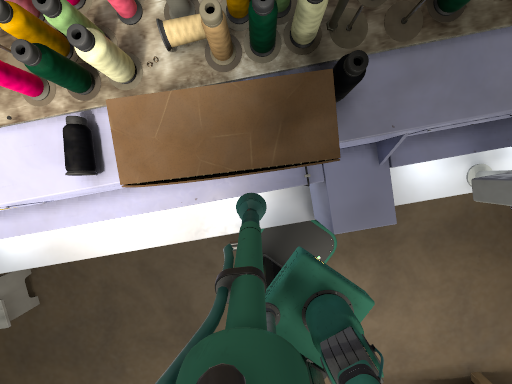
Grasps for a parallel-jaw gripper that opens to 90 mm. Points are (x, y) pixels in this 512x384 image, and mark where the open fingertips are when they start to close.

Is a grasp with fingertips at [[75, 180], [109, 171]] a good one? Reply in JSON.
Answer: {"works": false, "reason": "off_balance"}

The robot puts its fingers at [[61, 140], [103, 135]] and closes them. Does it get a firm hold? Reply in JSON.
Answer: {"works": true}

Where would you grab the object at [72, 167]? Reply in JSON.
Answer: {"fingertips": [[62, 153], [104, 146]]}

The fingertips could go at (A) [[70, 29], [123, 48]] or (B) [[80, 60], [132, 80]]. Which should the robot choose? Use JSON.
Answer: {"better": "A", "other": "slips"}

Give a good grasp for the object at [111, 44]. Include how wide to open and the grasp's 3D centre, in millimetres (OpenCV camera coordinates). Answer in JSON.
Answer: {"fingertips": [[84, 69], [107, 28]], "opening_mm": 72, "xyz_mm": [-251, -224, 336]}

